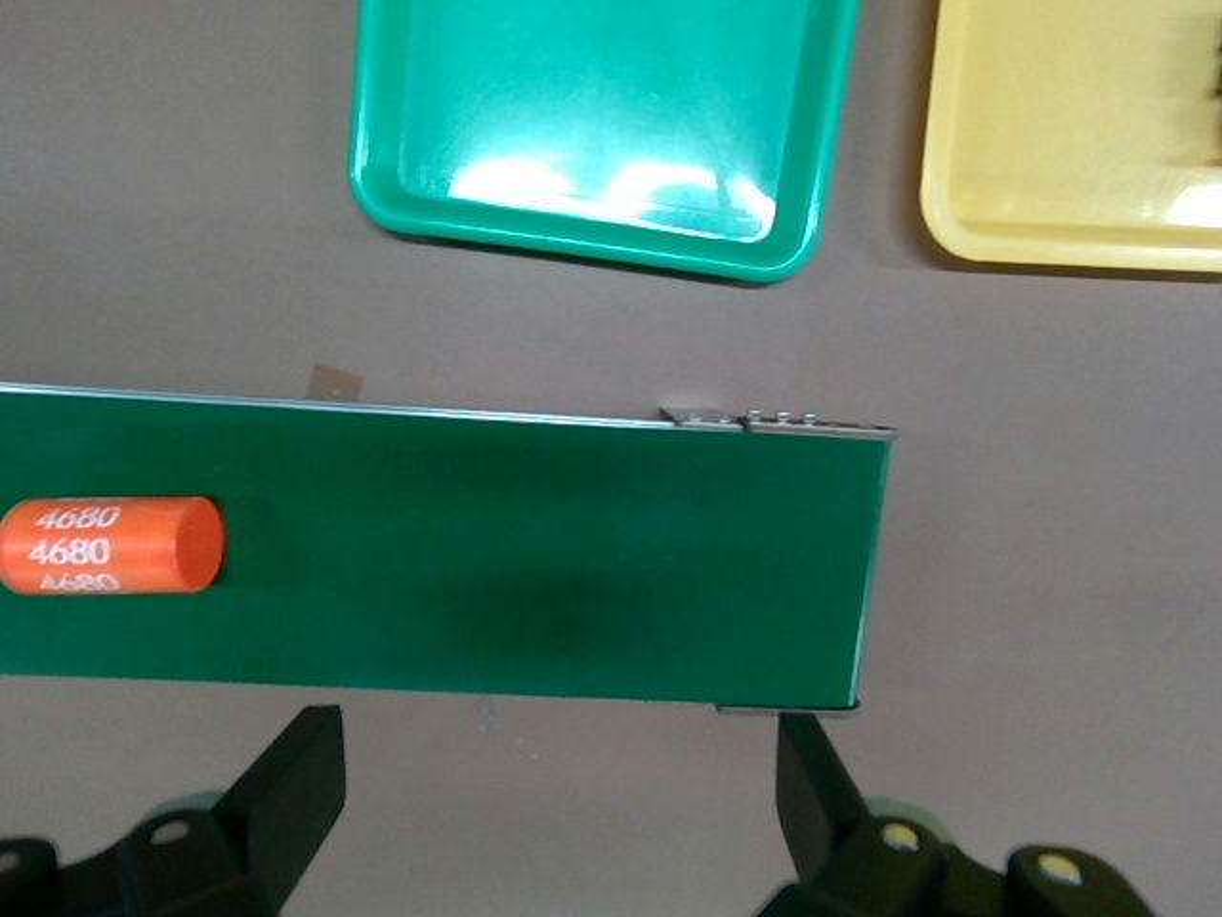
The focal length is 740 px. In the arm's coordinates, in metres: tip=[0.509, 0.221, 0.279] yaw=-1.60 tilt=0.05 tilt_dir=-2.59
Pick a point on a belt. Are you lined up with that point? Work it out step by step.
Belt: pixel (571, 554)
Going straight down, the gripper lands at: (578, 513)
Offset right in the picture ≈ -0.004 m
Offset up in the picture ≈ -0.022 m
Picture right, in the arm's axes = (cos(yaw), sin(yaw)) = (cos(-1.60), sin(-1.60)) = (-0.029, -1.000)
Picture up, in the arm's axes = (-sin(yaw), cos(yaw)) = (1.000, -0.029)
Move = offset right · picture right + offset up · picture up = -0.004 · (-0.029, -1.000) + (-0.022) · (1.000, -0.029) = (-0.022, 0.005) m
Goal = tip + move = (0.509, 0.221) + (-0.022, 0.005) = (0.487, 0.226) m
Distance to move = √((-0.022)² + 0.005²) = 0.023 m
Lined up (within 0.02 m)? 0.023 ≥ 0.02, so no
